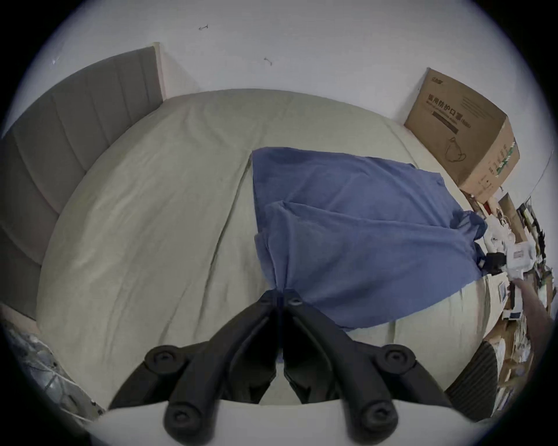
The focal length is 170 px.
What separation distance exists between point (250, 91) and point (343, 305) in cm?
88.8

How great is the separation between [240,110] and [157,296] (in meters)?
0.55

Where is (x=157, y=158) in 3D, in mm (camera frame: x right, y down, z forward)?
(-272, -147, 287)

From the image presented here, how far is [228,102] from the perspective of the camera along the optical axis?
1.678 ft

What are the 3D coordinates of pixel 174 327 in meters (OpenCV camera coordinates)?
(-0.115, 0.115, 0.134)

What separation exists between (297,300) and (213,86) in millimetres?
1020

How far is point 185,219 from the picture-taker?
21.2cm

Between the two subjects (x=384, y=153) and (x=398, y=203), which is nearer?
(x=398, y=203)

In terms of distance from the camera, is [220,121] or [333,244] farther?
[220,121]

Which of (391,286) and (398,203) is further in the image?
(398,203)

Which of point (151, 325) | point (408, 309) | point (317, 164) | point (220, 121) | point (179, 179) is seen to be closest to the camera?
point (151, 325)

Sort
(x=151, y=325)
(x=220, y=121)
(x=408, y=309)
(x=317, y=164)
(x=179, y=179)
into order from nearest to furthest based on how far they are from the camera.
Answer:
(x=151, y=325) < (x=408, y=309) < (x=179, y=179) < (x=317, y=164) < (x=220, y=121)

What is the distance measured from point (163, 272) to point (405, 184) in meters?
0.49

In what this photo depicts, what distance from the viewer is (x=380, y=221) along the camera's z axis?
0.765 feet

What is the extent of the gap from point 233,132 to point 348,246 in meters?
0.36

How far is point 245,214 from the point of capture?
0.23 metres

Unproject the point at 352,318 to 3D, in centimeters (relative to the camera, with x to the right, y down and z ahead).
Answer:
(8.4, 10.8, 15.7)

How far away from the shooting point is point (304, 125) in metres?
0.42

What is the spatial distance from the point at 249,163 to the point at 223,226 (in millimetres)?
139

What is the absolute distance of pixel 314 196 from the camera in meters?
0.25

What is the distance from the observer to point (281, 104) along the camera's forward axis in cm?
51.8

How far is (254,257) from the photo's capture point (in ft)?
0.64

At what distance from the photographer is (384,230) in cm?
22.6
